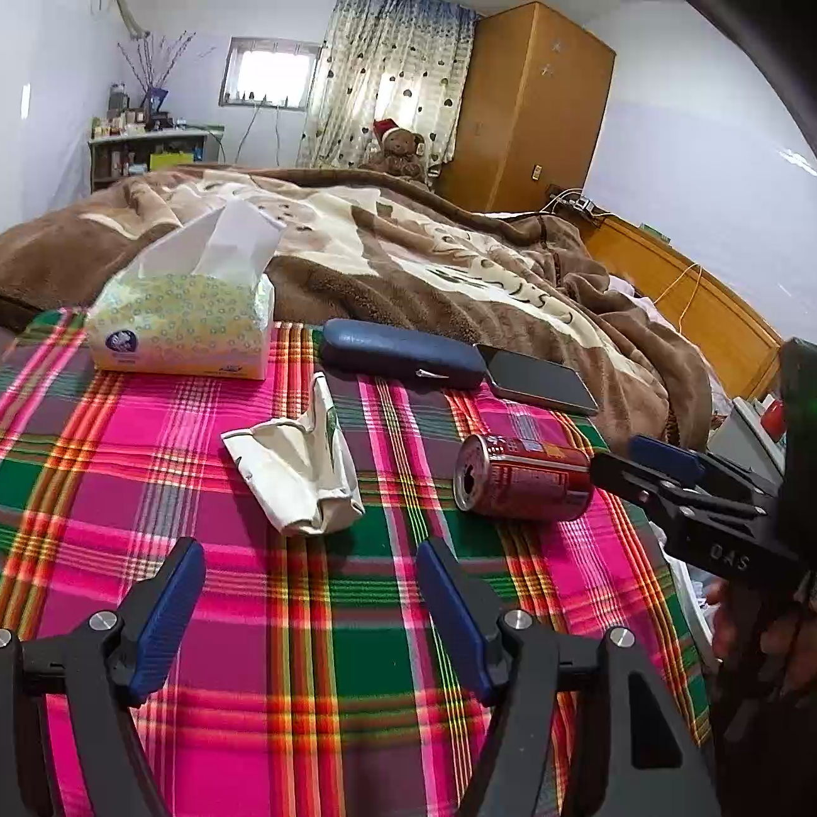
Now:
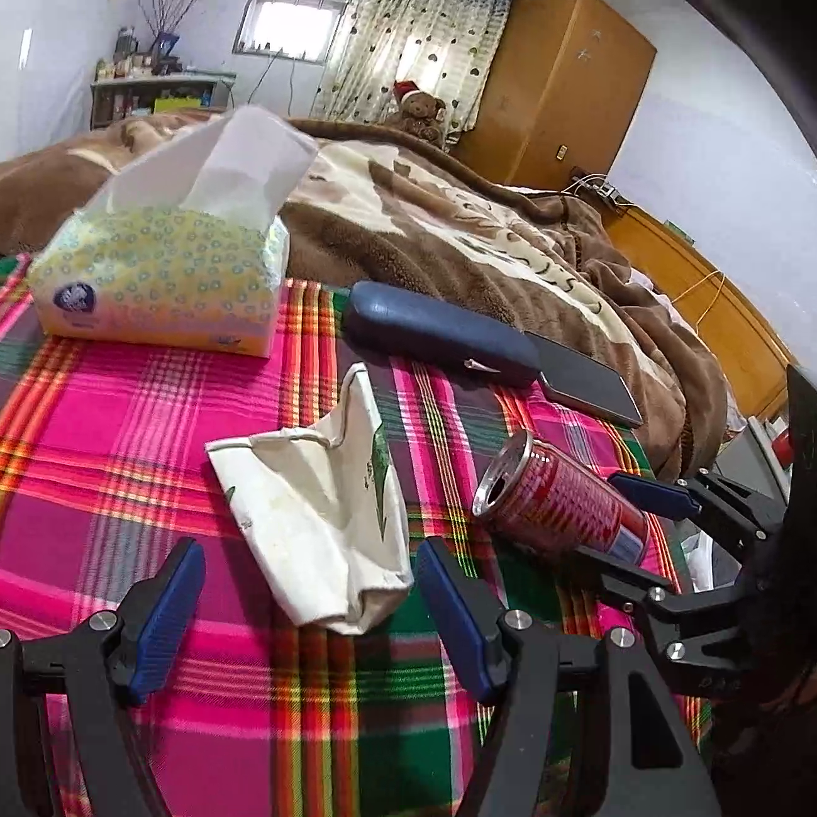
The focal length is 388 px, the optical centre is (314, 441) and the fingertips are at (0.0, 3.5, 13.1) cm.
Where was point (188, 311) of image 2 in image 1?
[204, 348]
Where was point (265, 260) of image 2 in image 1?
[255, 309]
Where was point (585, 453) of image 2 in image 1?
[532, 435]
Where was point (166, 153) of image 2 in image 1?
[181, 234]
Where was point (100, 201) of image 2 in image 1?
[133, 270]
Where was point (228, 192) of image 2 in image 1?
[226, 262]
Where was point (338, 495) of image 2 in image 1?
[311, 462]
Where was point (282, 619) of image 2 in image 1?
[274, 537]
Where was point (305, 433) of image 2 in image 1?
[287, 422]
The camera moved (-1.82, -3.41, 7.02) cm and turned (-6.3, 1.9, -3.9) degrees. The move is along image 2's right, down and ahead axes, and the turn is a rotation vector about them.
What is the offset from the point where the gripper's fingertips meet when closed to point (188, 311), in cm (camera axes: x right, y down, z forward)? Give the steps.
Match in image 1: (204, 348)
Lens distortion: too large to triangulate
Estimated depth ≈ 17.0 cm
Right of the camera ≈ -6.0 cm
Down from the camera ≈ -6.2 cm
From the fingertips = (right, down, depth) - fingertips = (-6.0, -6.2, 17.0) - (0.0, 3.5, 13.1) = (-6.0, -9.7, 3.9) cm
Would closing now pinch that exact spot? no
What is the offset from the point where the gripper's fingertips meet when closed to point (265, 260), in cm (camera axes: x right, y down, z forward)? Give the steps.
Match in image 1: (255, 309)
Lens distortion: small
Without the rotation = (255, 309) rotated by (6.3, -1.9, 3.9) degrees = (250, 254)
Shift in x = 250 - 265 = -15 px
Pixels from centre = 250 - 314 = -64 px
Depth = (focal length * move right - pixels from centre * move ahead) / shift = (388 * (-1.82) - (-64) * 7.02) / (-15) = (-706.16 - (-449.28)) / (-15) = -256.88 / (-15) = 17.1 cm
Right of the camera ≈ -2.4 cm
Down from the camera ≈ -8.7 cm
From the fingertips = (right, down, depth) - fingertips = (-2.4, -8.7, 17.1) - (0.0, 3.5, 13.1) = (-2.4, -12.2, 4.0) cm
Would closing now pinch that exact spot? no
